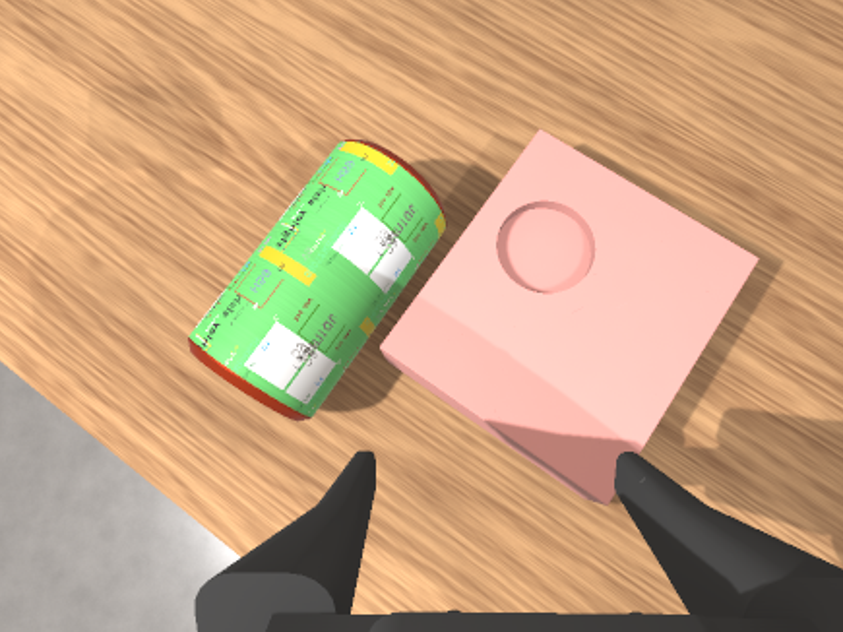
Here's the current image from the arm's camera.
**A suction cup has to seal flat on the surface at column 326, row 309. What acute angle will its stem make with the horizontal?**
about 55 degrees

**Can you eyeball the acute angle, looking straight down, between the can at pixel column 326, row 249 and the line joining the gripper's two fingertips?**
about 56 degrees

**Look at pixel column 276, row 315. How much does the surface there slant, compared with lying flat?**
about 8 degrees

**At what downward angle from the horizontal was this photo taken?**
about 75 degrees

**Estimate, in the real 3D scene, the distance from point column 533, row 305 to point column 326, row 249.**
about 4 inches

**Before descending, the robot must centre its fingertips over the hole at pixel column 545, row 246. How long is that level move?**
about 4 inches

